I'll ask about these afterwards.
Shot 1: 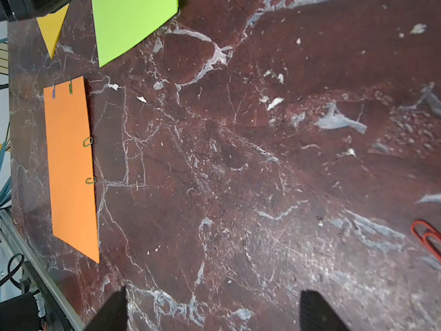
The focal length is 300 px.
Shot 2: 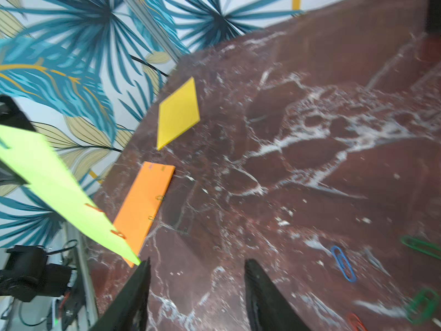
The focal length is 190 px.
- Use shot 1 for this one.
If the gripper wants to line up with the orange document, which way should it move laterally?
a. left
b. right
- a. left
